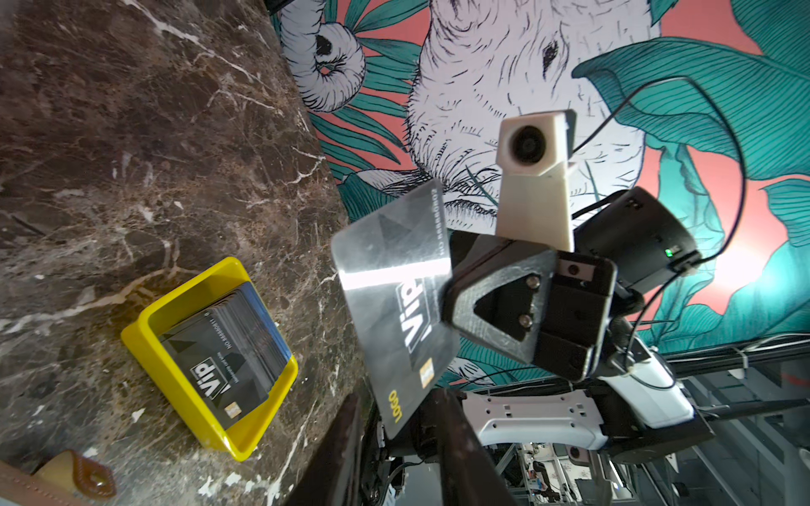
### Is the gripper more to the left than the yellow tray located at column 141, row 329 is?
No.

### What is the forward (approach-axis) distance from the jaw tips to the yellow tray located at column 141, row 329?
Looks like 0.08 m.

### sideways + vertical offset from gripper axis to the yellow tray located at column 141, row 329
Go 0.16 m to the left and 0.04 m down.

